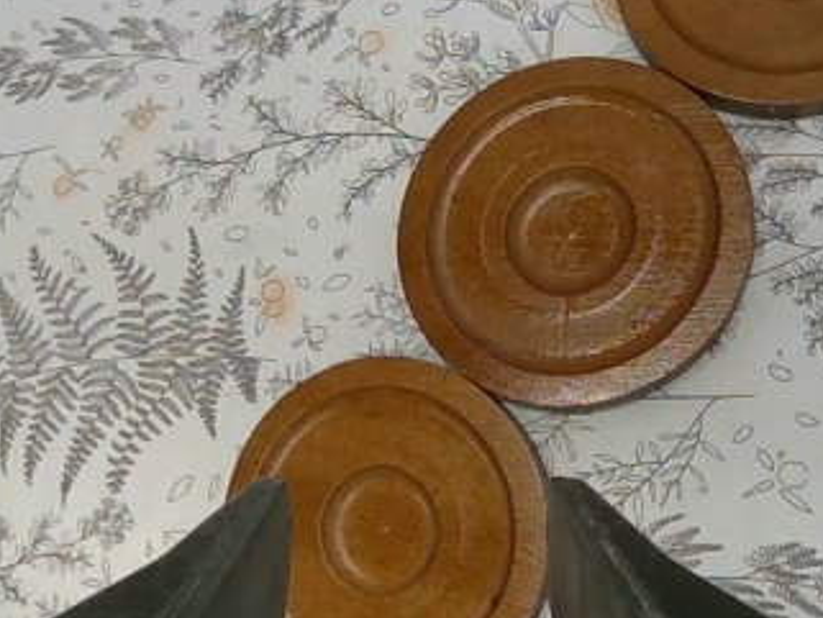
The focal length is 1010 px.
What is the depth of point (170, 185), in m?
0.374
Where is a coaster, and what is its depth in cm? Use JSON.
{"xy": [575, 232], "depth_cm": 30.9}
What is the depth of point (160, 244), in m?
0.371
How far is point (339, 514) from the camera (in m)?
0.324
